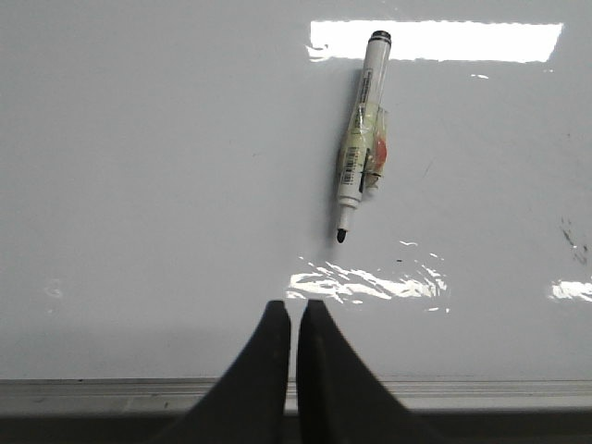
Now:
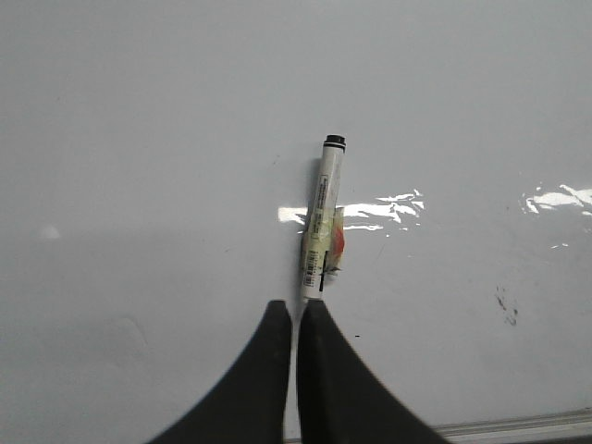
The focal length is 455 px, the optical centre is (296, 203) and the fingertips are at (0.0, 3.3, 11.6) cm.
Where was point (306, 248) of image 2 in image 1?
[346, 147]
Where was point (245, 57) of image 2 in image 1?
out of view
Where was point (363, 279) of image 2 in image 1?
[407, 198]
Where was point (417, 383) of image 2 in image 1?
[473, 323]
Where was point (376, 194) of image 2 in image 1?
[422, 109]
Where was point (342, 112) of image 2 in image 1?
[389, 16]
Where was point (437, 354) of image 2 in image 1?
[495, 291]
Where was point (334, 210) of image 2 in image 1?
[378, 107]
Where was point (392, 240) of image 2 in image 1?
[440, 160]
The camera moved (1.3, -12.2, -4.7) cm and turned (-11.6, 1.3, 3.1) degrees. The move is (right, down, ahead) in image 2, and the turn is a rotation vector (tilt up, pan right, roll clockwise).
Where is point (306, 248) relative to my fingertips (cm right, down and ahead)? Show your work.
Same point in image 1: (346, 147)
Lens distortion: small
With the camera's turn undone = (346, 147) rotated by (11.6, -1.3, -3.1) degrees = (332, 47)
Disparity in y = 47 − 248 = -201 px
Pixels from centre = 47 − 203 = -156 px
Depth = (focal length × move down − pixels from centre × move ahead) ÷ disparity = (455 × (-12.2) − (-156) × (-4.7)) ÷ (-201) = (-5551 − 733.2) ÷ (-201) = -6284.2 ÷ (-201) = 31.3 cm
Right of the camera = (x − centre x) × depth ÷ focal length = (306 − 296) × 31.3 ÷ 455 = 0.7 cm
Down from the camera = (y − centre y) × depth ÷ focal length = (248 − 203) × 31.3 ÷ 455 = 3.1 cm
From the fingertips = (right, down, depth) − fingertips = (0.7, 3.1, 31.3) − (0.0, 3.3, 11.6) = (0.7, -0.2, 19.7) cm
Would closing now pinch that exact spot? no
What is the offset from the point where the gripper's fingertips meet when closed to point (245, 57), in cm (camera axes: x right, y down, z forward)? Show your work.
Same point in image 1: out of view, so can't triangulate
Depth ≈ 33.4 cm
Right of the camera = (x − centre x) × depth ÷ focal length = (245 − 296) × 33.4 ÷ 455 = -3.7 cm
Down from the camera = (y − centre y) × depth ÷ focal length = (57 − 203) × 33.4 ÷ 455 = -10.7 cm
From the fingertips = (right, down, depth) − fingertips = (-3.7, -10.7, 33.4) − (0.0, 3.3, 11.6) = (-3.7, -14.0, 21.8) cm
Would closing now pinch that exact spot? no
